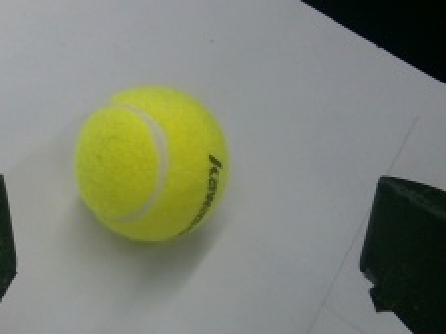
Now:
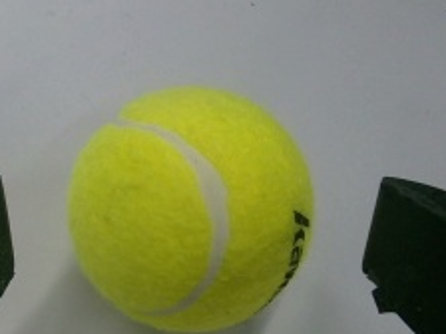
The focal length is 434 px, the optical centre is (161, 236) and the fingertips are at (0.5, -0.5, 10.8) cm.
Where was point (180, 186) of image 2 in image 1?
[140, 135]
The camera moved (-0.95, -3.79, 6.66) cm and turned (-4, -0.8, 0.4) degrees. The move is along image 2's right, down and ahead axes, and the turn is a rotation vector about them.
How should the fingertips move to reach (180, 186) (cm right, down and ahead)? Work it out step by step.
In image 1: (140, 135)
Lens distortion: small
Without the rotation = (140, 135) rotated by (4, 0.8, -0.4) degrees = (145, 103)
Disparity in y = 103 − 186 = -83 px
Pixels from centre = 103 − 236 = -133 px
Depth = (focal length × move down − pixels from centre × move ahead) / disparity = (434 × (-3.79) − (-133) × 6.66) / (-83) = (-1644.86 − (-885.78)) / (-83) = -759.08 / (-83) = 9.1 cm
Right of the camera = (x − centre x) × depth / focal length = (180 − 161) × 9.1 / 434 = 0.4 cm
Down from the camera = (y − centre y) × depth / focal length = (186 − 236) × 9.1 / 434 = -1.0 cm
From the fingertips = (right, down, depth) − fingertips = (0.4, -1.0, 9.1) − (0.5, -0.5, 10.8) = (-0.1, -0.5, -1.7) cm
Between the fingers? maybe
